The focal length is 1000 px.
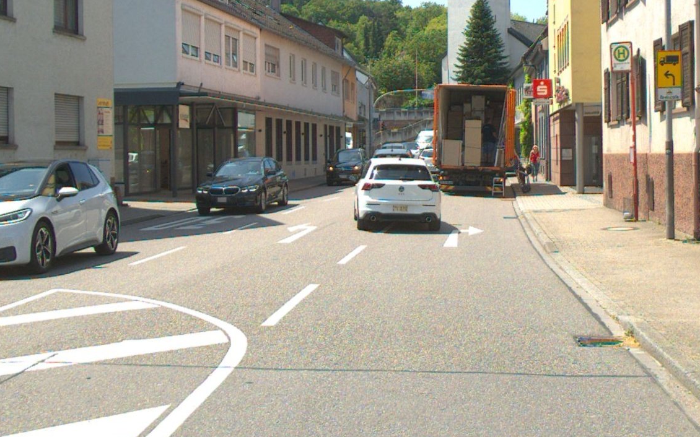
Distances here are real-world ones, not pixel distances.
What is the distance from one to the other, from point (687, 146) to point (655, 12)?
4.00 m

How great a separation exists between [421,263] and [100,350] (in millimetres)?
7570

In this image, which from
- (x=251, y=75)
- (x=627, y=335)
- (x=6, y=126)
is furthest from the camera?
(x=251, y=75)

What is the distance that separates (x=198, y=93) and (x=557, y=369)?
3101 cm

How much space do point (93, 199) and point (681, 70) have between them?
32.4 ft

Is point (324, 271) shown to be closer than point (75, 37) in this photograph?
Yes

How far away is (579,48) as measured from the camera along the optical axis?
114 feet

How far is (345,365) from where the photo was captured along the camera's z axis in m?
7.44

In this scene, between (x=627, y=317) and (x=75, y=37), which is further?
(x=75, y=37)

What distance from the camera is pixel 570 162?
1604 inches

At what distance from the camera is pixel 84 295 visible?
11380mm

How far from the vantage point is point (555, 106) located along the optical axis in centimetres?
4218

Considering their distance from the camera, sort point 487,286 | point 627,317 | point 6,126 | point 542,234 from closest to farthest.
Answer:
1. point 627,317
2. point 487,286
3. point 542,234
4. point 6,126

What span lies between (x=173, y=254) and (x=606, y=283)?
7353 millimetres

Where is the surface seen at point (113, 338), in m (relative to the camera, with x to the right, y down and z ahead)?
(-1.96, 0.95, 8.56)

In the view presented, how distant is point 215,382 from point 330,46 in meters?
59.3

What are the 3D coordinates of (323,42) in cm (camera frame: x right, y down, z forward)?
(-173, -1098, 6526)

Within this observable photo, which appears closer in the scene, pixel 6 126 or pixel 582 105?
pixel 6 126

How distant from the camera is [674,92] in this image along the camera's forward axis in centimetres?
1670

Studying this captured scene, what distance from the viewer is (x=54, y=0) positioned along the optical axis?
87.0 ft

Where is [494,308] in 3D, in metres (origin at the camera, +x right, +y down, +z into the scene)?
(1.47, 0.88, 10.22)

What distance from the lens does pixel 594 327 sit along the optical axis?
908 cm

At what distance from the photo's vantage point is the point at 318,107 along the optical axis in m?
57.1
